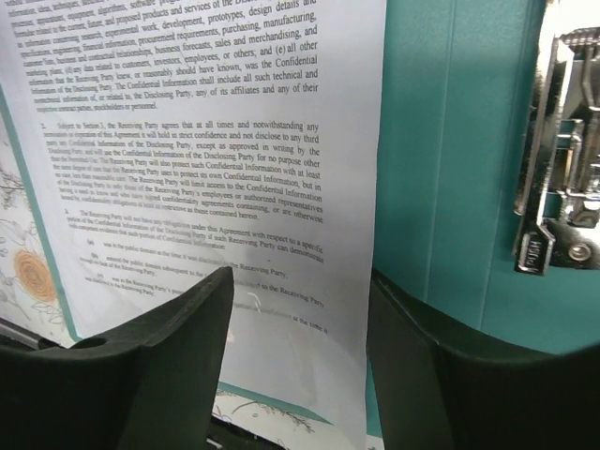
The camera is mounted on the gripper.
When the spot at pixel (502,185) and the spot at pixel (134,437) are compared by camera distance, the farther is the spot at pixel (502,185).
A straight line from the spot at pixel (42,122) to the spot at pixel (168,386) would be 18.5 centimetres long.
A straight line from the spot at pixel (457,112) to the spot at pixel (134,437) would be 12.3 centimetres long.
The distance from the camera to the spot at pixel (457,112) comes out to 11.9 centimetres.
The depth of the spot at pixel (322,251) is 15.6 centimetres.
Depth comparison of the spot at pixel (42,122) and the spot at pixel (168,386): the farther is the spot at pixel (42,122).
